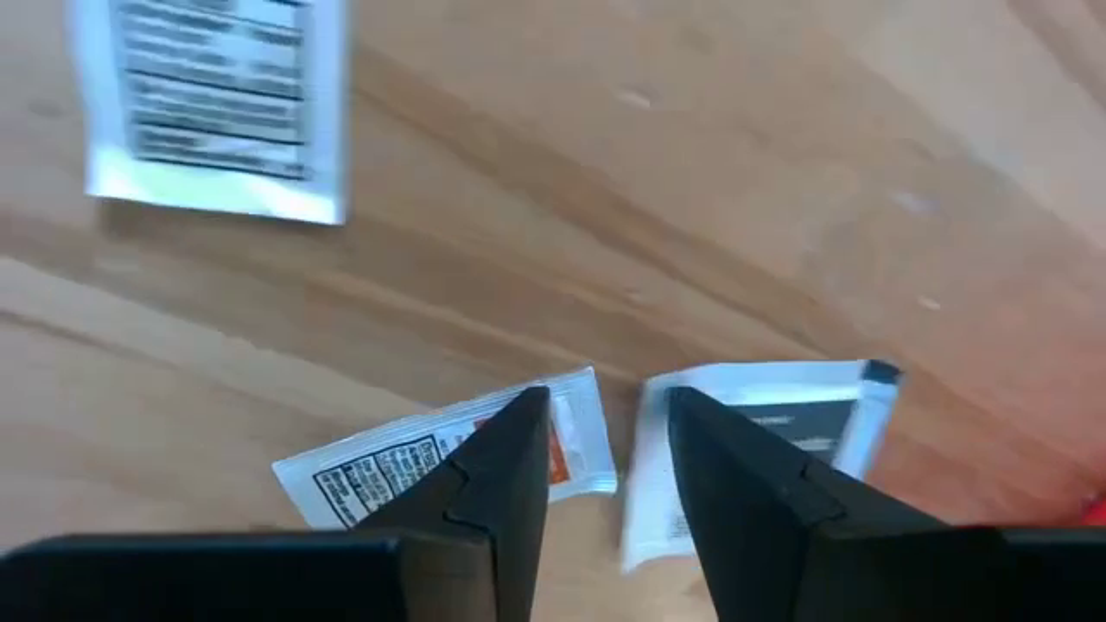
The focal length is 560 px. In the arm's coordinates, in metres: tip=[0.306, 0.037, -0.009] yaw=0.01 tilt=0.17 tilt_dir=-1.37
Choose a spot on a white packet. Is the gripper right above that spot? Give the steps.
White packet: at (213, 75)
Going straight down, the gripper lands at: (613, 378)
Gap right in the picture ≈ -0.061 m
Gap up in the picture ≈ 0.061 m
Picture right, in the arm's axes = (cos(yaw), sin(yaw)) = (cos(0.01), sin(0.01)) = (1.000, 0.010)
Picture up, in the arm's axes = (-sin(yaw), cos(yaw)) = (-0.010, 1.000)
Move = gap right × picture right + gap up × picture up = -0.061 × (1.000, 0.010) + 0.061 × (-0.010, 1.000) = (-0.062, 0.060) m
New position = tip + move = (0.306, 0.037) + (-0.062, 0.060) = (0.244, 0.097) m
Distance to move = √((-0.062)² + 0.060²) = 0.086 m
Lined up (within 0.02 m)? 0.086 ≥ 0.02, so no
